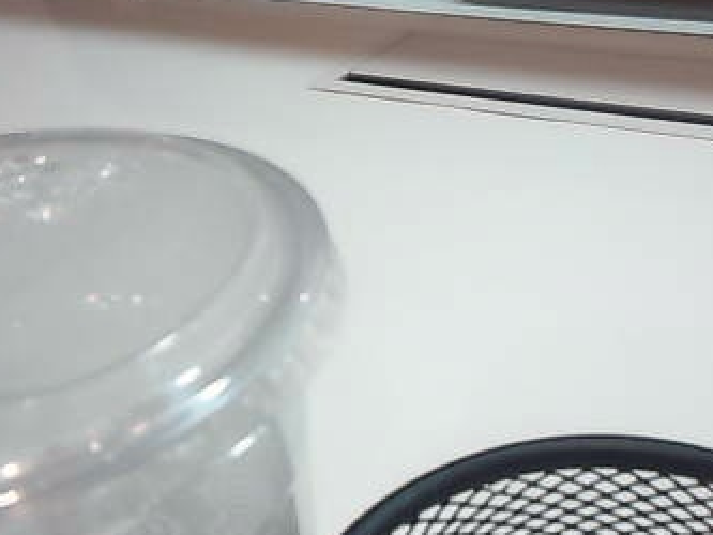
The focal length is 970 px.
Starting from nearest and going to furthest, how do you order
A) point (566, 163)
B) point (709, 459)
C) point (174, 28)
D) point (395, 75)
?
point (709, 459) → point (566, 163) → point (395, 75) → point (174, 28)

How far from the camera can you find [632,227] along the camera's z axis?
410mm

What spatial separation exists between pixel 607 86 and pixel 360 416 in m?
0.31

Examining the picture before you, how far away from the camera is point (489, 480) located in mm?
156

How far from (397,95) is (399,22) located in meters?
0.14

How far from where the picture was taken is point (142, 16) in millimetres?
773

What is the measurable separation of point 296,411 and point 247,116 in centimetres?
28.8

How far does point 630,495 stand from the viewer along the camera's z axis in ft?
0.51

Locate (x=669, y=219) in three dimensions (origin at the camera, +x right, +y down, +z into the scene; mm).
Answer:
(135, -21, 414)

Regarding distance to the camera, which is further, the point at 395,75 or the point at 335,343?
the point at 395,75

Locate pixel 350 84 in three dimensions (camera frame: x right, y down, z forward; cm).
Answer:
(-0.3, -11.1, 59.9)

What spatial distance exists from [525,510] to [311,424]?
16.8 cm

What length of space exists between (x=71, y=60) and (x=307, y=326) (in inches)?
16.02

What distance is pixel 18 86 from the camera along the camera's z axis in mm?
657

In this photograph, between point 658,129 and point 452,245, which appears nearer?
point 452,245

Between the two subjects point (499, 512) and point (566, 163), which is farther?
point (566, 163)

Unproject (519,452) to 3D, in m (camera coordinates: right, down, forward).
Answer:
(0.027, 0.030, 0.156)

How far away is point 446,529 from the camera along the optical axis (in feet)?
0.51

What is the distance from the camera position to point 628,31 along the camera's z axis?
635 millimetres

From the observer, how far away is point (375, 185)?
0.47 metres

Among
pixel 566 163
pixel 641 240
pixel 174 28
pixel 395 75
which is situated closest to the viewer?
pixel 641 240

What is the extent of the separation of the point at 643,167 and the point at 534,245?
0.09 meters

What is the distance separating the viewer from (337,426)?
1.045 ft
